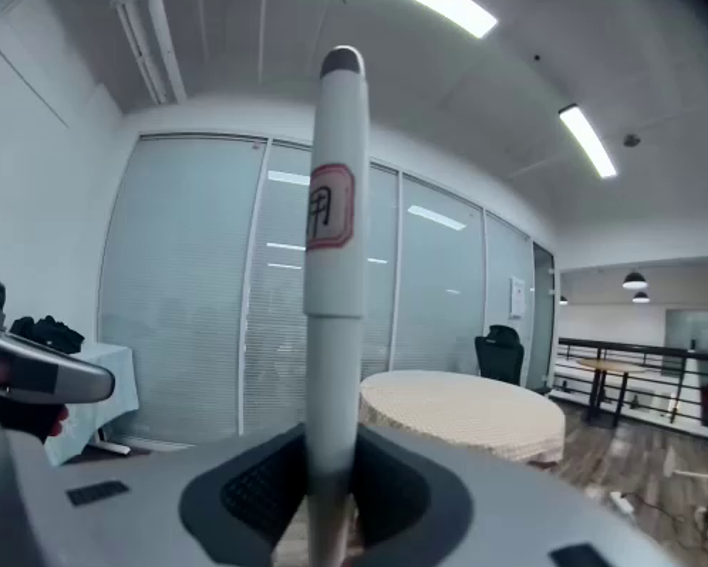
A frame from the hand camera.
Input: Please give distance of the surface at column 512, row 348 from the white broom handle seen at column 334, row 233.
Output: 184.6 cm.
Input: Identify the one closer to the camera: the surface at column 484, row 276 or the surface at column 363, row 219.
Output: The surface at column 363, row 219.
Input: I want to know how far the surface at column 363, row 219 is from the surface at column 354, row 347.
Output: 4.6 cm.
